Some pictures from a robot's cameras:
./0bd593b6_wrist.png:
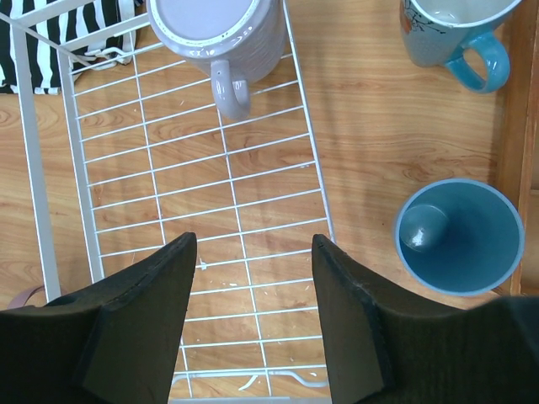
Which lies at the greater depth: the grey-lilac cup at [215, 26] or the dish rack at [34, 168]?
The dish rack
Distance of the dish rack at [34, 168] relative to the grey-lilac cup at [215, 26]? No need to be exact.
22 cm
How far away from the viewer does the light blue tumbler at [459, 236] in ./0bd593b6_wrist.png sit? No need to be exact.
29 cm
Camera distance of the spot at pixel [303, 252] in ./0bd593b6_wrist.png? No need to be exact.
35 cm
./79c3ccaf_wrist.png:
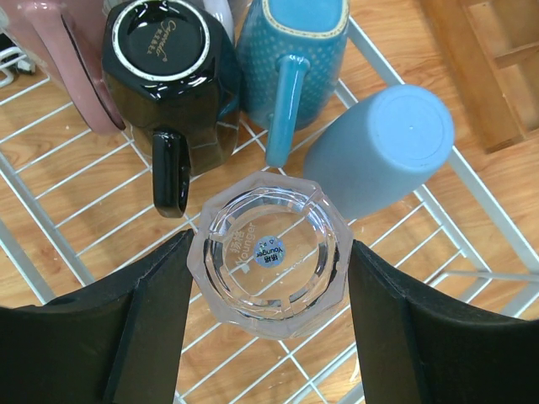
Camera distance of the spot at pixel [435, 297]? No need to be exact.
8 cm
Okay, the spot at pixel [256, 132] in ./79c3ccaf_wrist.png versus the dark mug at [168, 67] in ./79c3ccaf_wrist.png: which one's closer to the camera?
The dark mug at [168, 67] in ./79c3ccaf_wrist.png
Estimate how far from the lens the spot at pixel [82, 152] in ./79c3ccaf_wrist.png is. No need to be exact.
30 cm
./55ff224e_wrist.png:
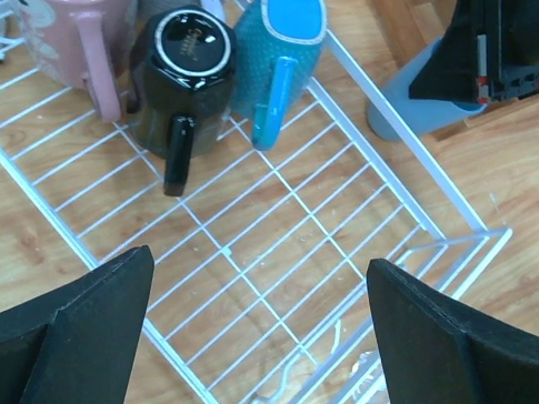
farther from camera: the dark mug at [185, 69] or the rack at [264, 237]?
The rack
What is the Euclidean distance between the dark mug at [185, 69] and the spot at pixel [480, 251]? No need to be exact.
26 cm
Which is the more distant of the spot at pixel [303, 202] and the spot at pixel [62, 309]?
The spot at pixel [303, 202]
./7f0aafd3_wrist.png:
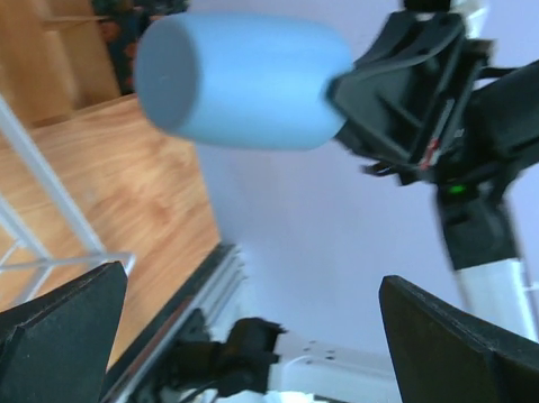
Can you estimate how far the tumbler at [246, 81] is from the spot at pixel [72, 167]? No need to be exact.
32 cm
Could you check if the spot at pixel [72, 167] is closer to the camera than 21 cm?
Nope
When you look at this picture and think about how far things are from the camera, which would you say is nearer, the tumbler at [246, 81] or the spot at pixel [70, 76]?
The tumbler at [246, 81]
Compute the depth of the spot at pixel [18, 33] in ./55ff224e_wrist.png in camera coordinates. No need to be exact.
39 cm
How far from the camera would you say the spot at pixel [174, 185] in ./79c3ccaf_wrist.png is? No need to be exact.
20 cm
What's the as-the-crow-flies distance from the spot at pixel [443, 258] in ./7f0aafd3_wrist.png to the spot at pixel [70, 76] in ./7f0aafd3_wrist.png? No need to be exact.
66 cm
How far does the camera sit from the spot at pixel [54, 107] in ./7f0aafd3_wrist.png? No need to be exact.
40 cm
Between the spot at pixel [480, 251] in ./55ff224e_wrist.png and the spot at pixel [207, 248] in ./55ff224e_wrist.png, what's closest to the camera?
The spot at pixel [480, 251] in ./55ff224e_wrist.png
